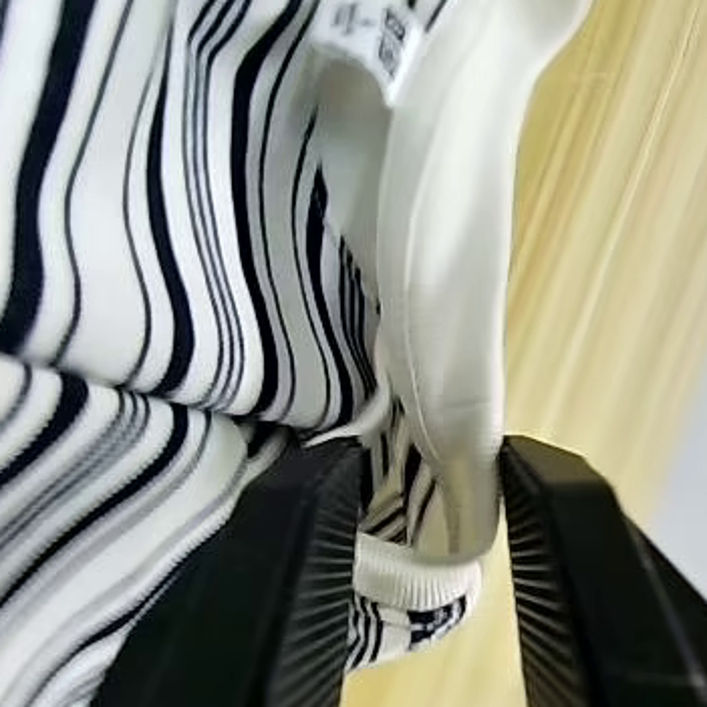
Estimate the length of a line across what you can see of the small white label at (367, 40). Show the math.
Actual span ≈ 1.8 cm
Endpoints: (316, 18), (412, 60)
Span in pixels = √((412 − 316)² + (60 − 18)²) = 105 px
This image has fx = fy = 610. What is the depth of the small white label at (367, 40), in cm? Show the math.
Depth = focal length × actual span / span in pixels = 610 × 1.8 / 105 = 10.5 cm
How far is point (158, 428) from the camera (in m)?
0.093
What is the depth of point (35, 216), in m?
0.083
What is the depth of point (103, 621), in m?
0.092
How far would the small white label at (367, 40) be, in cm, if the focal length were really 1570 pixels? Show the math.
Depth = focal length × actual span / span in pixels = 1570 × 1.8 / 105 = 26.9 cm
